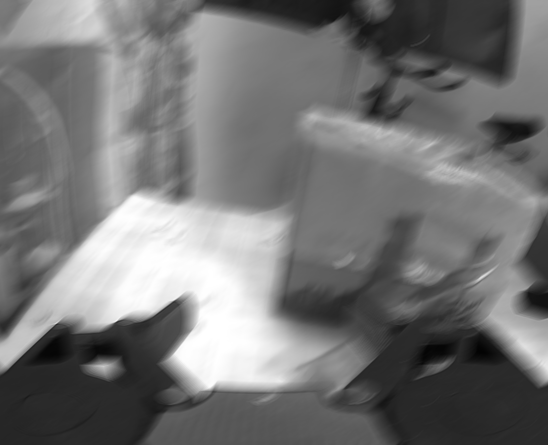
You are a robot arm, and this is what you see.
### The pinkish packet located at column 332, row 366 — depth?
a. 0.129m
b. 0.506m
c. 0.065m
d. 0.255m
d. 0.255m

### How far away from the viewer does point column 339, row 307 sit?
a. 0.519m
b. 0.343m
b. 0.343m

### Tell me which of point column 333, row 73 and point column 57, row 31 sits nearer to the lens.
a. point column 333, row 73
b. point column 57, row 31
b. point column 57, row 31

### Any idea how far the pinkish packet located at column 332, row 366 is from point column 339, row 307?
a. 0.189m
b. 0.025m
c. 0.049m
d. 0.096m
d. 0.096m

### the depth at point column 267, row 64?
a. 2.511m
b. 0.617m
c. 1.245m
c. 1.245m

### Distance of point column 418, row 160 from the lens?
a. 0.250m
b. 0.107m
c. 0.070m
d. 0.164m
a. 0.250m

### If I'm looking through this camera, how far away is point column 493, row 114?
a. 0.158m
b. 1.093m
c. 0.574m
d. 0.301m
b. 1.093m

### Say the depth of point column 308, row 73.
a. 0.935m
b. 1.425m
b. 1.425m

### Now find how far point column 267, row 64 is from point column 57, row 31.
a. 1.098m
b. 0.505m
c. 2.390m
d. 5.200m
a. 1.098m

